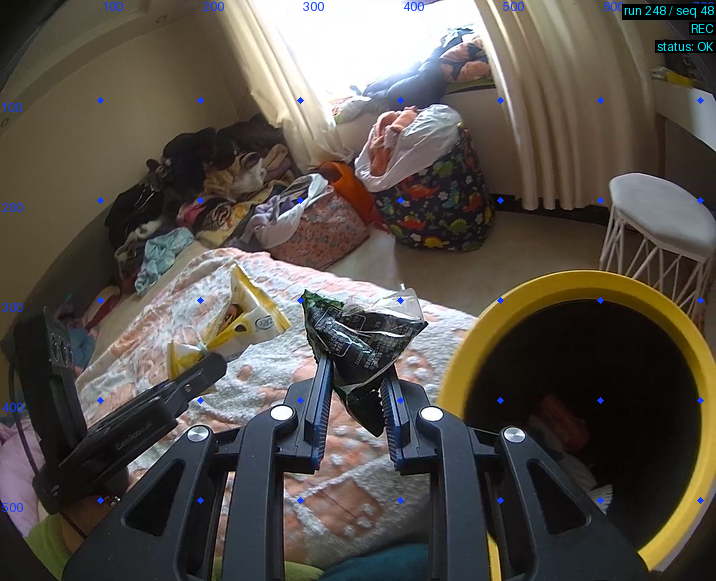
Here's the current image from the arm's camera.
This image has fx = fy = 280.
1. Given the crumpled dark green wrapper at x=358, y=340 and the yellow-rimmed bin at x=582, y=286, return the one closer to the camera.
The crumpled dark green wrapper is nearer the lens.
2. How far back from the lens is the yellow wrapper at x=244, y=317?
18.1 cm from the camera.
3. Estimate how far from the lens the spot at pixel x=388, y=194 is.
Maybe 107.8 cm.
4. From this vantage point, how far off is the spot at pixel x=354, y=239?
Its depth is about 149.2 cm.
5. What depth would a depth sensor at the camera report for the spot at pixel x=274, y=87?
It's 137.3 cm away.
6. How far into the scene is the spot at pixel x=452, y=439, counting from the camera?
Somewhere near 6.5 cm.
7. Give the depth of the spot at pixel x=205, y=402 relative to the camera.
Depth: 29.0 cm.
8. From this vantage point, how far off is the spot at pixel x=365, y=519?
The depth is 16.4 cm.
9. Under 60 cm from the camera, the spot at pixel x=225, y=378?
yes
